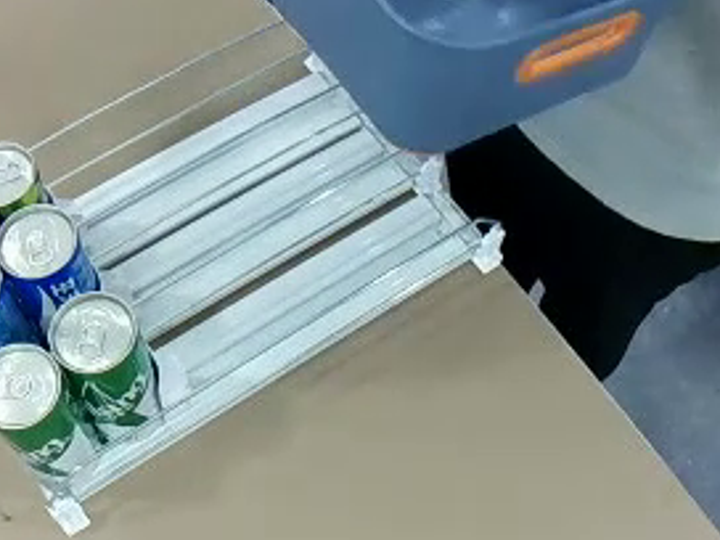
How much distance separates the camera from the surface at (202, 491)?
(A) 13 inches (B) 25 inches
B
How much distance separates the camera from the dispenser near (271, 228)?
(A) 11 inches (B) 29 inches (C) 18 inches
B
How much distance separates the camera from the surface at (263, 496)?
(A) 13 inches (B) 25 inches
B
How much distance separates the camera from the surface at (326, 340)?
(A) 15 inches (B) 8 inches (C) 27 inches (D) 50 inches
C
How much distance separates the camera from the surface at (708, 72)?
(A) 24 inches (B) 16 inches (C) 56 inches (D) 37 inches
A
